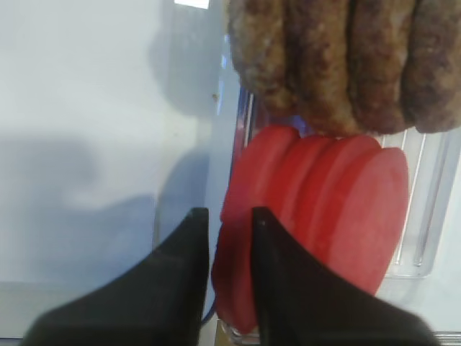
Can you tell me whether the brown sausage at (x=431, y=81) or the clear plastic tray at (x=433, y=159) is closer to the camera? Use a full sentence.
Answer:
Between the brown sausage at (x=431, y=81) and the clear plastic tray at (x=433, y=159), the one that comes first in depth is the brown sausage.
